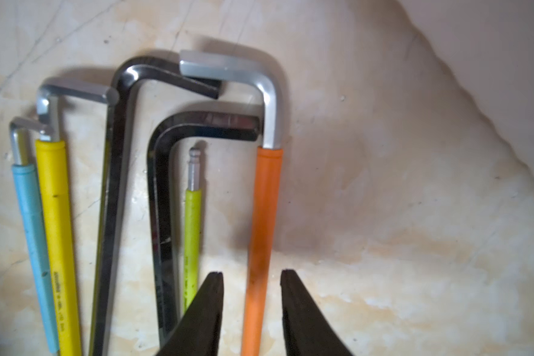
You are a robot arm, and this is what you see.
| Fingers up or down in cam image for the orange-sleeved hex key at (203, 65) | Up. |
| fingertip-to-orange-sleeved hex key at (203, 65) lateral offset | Left 17 millimeters. |
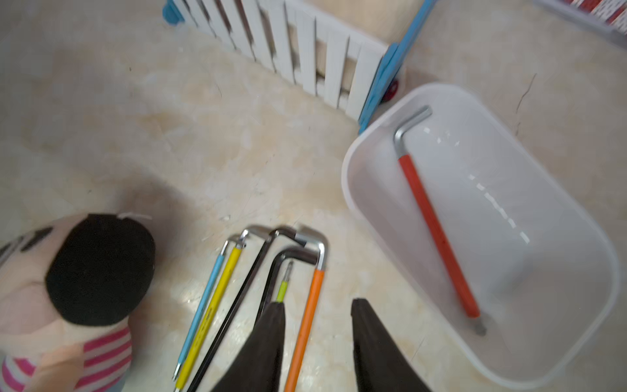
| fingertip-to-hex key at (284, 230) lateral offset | Left 37 millimeters. |
